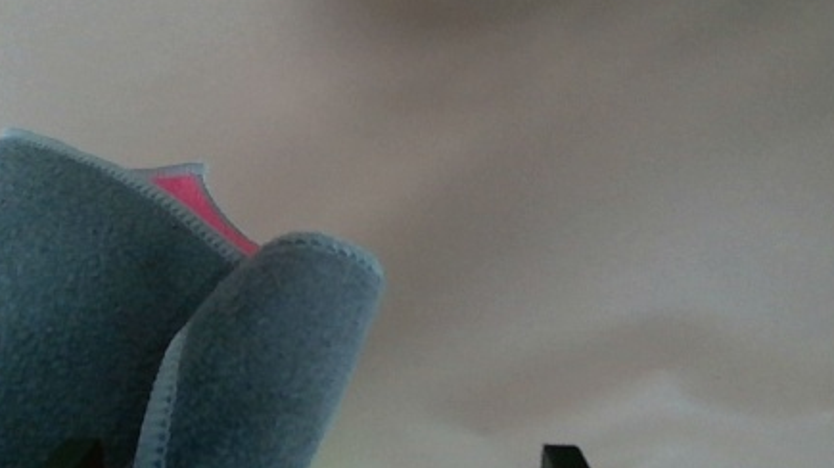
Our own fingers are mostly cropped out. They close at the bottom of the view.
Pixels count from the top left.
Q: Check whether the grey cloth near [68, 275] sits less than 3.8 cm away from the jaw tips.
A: no
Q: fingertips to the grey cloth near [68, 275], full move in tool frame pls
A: left: 6.1 cm, up: 3.8 cm, forward: 1.3 cm
